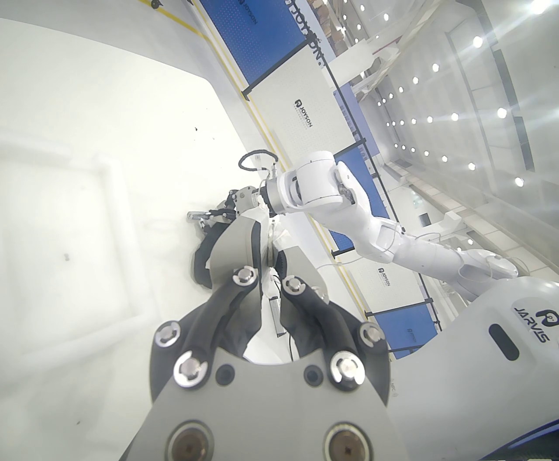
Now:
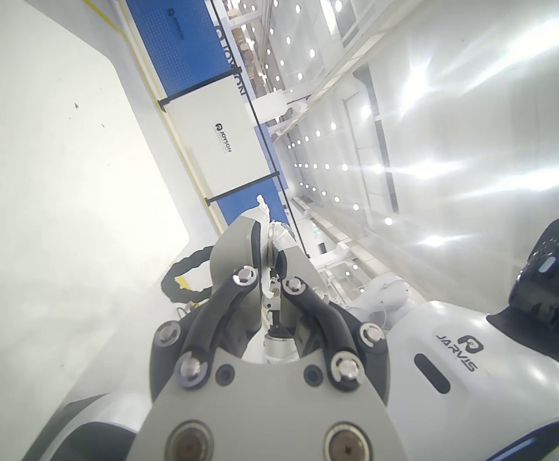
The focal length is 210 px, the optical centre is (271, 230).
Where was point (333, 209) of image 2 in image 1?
[440, 171]
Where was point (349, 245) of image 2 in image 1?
[461, 214]
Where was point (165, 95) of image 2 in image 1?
[247, 84]
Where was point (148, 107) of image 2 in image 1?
[233, 99]
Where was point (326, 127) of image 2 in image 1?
[426, 70]
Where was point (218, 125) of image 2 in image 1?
[297, 102]
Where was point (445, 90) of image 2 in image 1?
out of view
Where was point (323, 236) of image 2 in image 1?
[426, 205]
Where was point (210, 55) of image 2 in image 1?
[283, 30]
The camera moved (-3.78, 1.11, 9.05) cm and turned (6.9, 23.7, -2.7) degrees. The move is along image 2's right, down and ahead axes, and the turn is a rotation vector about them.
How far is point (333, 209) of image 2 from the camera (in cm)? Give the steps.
In image 1: (440, 171)
Lens distortion: too large to triangulate
Estimated depth ≈ 753.1 cm
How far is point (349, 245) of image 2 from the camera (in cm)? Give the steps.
In image 1: (461, 214)
Lens distortion: too large to triangulate
Estimated depth ≈ 662.5 cm
